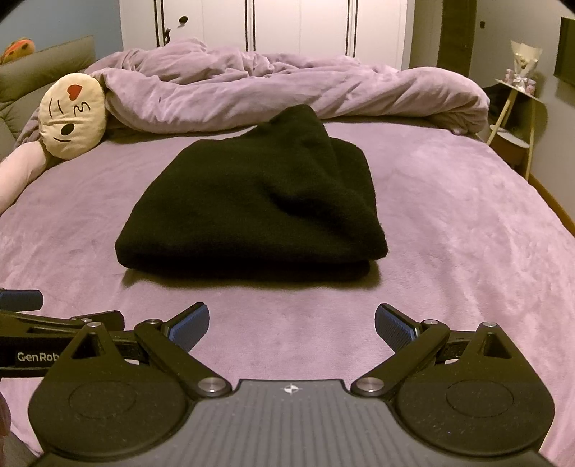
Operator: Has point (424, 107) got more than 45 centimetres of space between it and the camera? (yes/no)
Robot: Yes
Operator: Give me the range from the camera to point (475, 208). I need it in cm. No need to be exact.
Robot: Approximately 36 centimetres
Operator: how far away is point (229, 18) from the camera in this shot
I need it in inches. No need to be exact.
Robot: Approximately 59 inches
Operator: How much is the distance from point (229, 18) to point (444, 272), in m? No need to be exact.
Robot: Approximately 2.28 metres
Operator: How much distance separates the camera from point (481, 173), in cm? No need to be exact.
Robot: Approximately 46 centimetres
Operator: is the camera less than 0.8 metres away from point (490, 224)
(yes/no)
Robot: Yes
